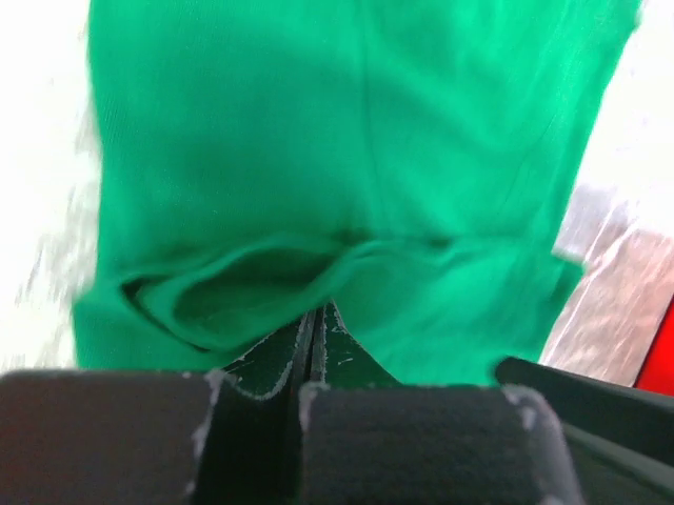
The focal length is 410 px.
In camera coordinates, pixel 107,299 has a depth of 12.9 cm.
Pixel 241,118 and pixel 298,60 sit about 2.6 cm from each other.
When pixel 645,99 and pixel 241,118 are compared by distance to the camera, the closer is pixel 241,118.
